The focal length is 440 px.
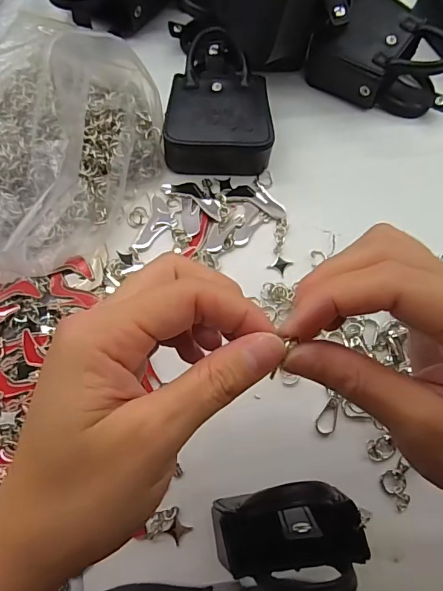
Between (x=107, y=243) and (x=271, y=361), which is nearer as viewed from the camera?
(x=271, y=361)

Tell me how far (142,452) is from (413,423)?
0.095m

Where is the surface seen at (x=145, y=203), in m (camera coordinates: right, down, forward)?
(-0.056, -0.066, 0.327)

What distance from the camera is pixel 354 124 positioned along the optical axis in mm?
369

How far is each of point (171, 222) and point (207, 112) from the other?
0.078m

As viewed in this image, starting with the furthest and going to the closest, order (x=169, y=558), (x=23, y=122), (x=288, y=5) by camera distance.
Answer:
1. (x=23, y=122)
2. (x=288, y=5)
3. (x=169, y=558)

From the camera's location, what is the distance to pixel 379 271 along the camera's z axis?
14.8cm

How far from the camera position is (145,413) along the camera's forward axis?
0.437ft

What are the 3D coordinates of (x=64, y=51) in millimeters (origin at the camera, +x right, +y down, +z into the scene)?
(-113, -175, 332)

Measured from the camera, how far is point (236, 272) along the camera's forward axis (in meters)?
0.315

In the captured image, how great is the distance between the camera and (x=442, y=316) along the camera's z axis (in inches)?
5.51

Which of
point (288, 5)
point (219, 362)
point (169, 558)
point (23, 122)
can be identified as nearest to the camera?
point (219, 362)

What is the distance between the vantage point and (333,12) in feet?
1.038

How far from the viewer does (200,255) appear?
1.027 ft

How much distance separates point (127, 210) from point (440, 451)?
256 millimetres

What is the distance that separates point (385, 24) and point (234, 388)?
0.323m

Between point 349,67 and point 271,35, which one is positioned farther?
point 349,67

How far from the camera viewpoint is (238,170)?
1.104 ft

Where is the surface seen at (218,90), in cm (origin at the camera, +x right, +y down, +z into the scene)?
(-0.2, -14.5, 32.4)

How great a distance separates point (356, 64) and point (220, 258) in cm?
17.4

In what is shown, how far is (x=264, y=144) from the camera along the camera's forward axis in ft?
1.026

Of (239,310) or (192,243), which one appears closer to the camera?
(239,310)

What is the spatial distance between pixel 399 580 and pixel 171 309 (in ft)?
0.762
